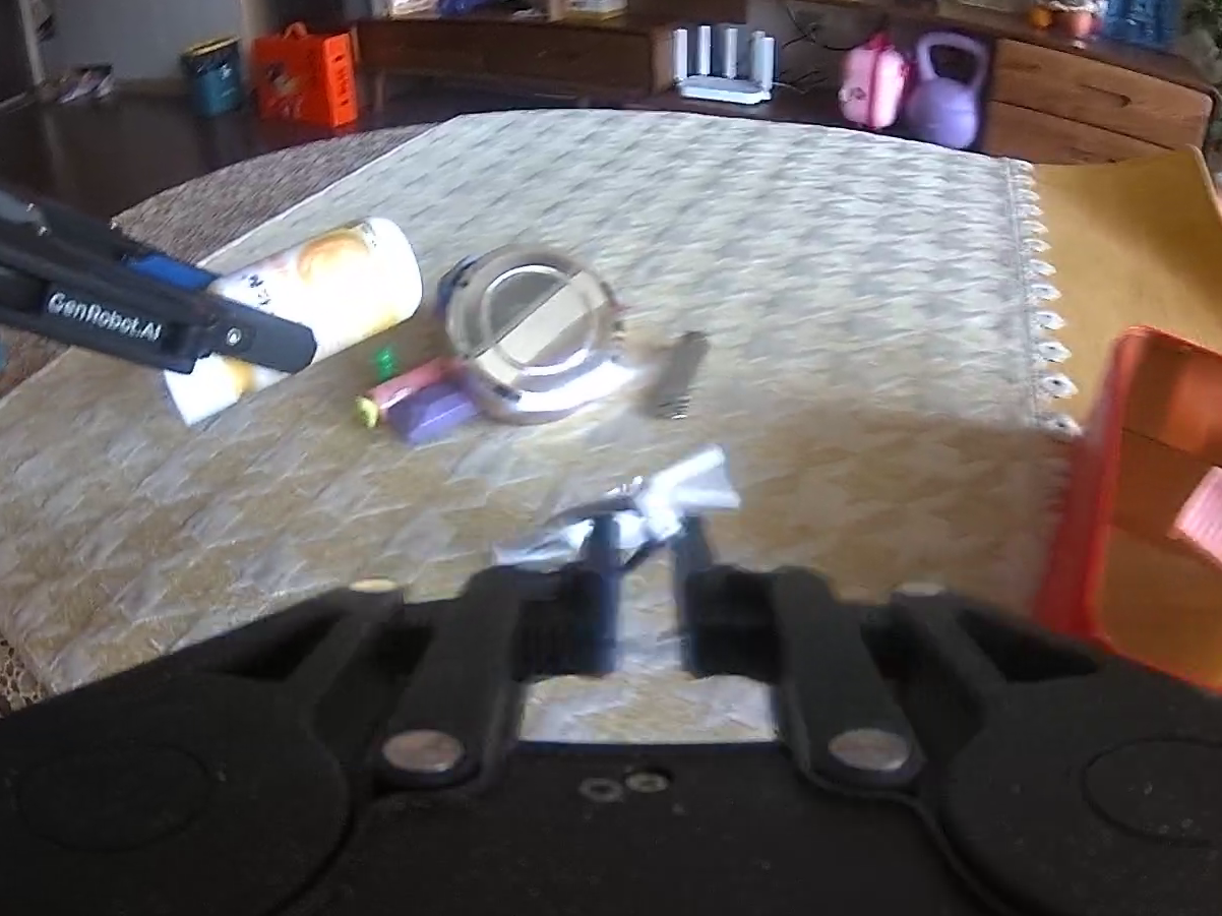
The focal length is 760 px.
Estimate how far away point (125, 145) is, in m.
2.41
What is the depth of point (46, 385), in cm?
33.3
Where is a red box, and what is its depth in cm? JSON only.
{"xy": [300, 72], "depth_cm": 225.6}
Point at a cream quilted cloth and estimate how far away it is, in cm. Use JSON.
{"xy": [870, 289], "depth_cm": 42.0}
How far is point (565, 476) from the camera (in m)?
0.29
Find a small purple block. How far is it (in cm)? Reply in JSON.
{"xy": [436, 408], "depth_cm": 30.9}
